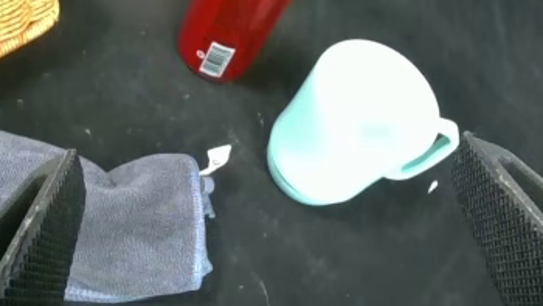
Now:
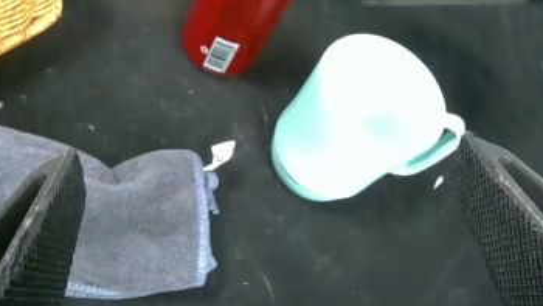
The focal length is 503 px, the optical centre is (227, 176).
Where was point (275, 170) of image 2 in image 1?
[270, 174]
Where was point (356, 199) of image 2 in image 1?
[350, 203]
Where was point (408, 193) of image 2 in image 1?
[403, 197]
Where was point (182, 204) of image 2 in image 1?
[178, 208]
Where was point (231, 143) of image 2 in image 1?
[227, 147]
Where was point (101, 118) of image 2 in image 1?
[98, 122]
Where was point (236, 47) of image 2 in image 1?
[232, 52]
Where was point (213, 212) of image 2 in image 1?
[209, 215]
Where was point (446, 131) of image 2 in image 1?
[439, 136]
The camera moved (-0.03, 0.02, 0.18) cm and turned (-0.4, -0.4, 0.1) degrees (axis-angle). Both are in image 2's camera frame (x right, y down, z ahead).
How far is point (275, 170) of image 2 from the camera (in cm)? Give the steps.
Match in image 1: (270, 174)
Lens distortion: small
With the camera's turn undone = (270, 174) rotated by (0.4, 0.4, -0.1) degrees = (274, 170)
Disparity in x = 274 - 275 = -1 px, too small to triangulate
Depth by eye ≈ 34.4 cm
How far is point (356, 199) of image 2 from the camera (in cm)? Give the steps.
Match in image 1: (350, 203)
Lens distortion: small
With the camera's turn undone = (350, 203) rotated by (0.4, 0.4, -0.1) degrees = (354, 199)
Disparity in x = 354 - 356 = -2 px, too small to triangulate
Depth by eye ≈ 35.6 cm
